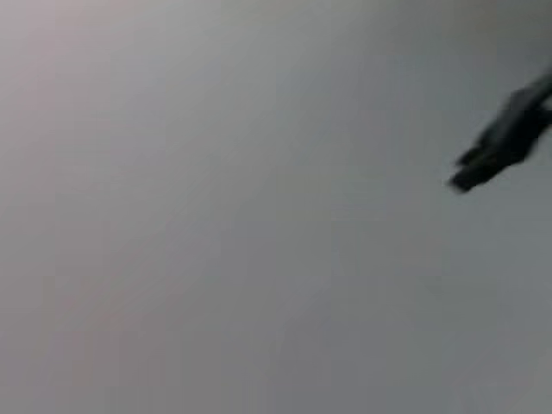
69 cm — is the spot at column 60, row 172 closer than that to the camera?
yes

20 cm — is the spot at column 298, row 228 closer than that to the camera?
no

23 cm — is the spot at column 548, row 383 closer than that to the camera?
no

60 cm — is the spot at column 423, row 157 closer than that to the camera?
yes

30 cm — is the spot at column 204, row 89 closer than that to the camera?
no

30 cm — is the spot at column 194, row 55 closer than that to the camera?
no

